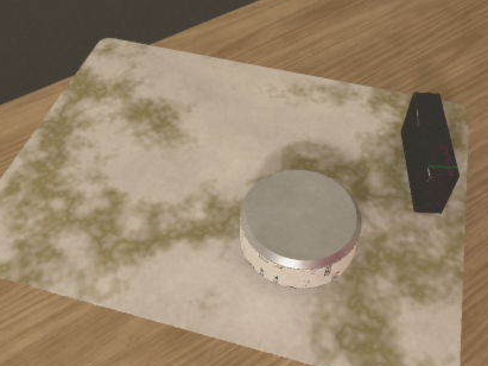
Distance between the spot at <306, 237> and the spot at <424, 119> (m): 0.14
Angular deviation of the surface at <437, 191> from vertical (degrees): 0
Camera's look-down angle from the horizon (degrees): 51
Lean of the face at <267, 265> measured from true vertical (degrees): 1
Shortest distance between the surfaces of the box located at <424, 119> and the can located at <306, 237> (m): 0.05
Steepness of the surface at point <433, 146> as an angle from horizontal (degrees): 0
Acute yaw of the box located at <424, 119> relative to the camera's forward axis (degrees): 2
